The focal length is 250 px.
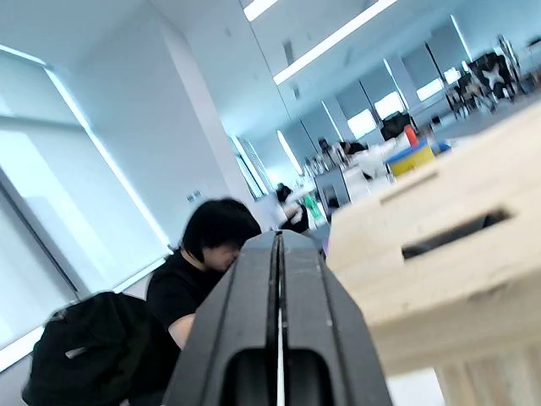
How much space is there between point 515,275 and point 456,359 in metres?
0.053

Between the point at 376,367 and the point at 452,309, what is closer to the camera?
the point at 376,367

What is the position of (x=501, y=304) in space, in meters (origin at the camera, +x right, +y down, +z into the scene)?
(0.099, 0.037, 0.112)

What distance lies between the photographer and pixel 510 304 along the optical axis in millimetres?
111

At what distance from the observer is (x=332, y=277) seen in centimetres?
6.8

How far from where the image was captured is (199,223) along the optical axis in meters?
0.861

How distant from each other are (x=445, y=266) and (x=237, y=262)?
10.8 centimetres

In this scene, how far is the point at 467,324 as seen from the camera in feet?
0.391

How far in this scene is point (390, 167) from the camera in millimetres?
573

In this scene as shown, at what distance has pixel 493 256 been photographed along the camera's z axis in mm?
115

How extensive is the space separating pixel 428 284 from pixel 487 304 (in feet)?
0.078

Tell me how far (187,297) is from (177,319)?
0.075 metres

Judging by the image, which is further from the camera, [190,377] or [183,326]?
[183,326]

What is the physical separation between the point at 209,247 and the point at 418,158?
64.6 cm

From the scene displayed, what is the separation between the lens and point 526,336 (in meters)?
0.116

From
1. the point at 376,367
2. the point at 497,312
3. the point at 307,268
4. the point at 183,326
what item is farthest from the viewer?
the point at 183,326

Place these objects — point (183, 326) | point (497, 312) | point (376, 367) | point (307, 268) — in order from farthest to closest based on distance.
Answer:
point (183, 326) → point (497, 312) → point (307, 268) → point (376, 367)

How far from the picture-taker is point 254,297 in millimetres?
64

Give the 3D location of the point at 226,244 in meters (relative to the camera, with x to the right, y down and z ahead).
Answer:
(-0.163, 0.076, 0.848)

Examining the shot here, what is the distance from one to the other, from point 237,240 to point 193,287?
0.681 ft

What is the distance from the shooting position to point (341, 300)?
62 mm

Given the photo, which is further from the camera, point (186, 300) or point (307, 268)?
point (186, 300)

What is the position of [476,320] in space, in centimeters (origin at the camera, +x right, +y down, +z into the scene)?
(9.2, 4.6, 11.8)
